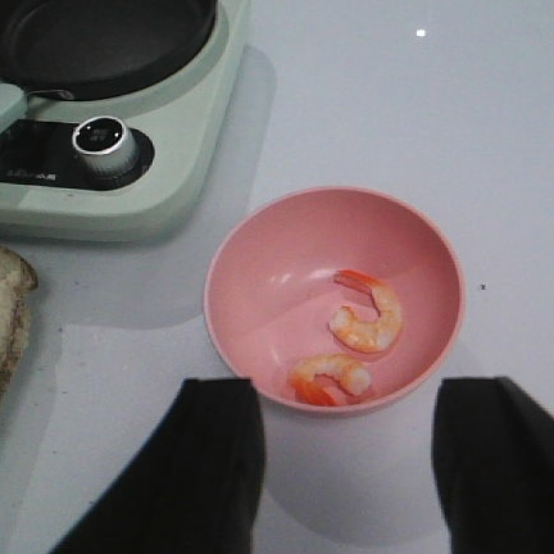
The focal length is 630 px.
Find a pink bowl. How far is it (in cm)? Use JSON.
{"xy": [273, 296], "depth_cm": 36.4}
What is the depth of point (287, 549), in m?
0.310
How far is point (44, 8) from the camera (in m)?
0.474
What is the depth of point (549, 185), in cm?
43.2
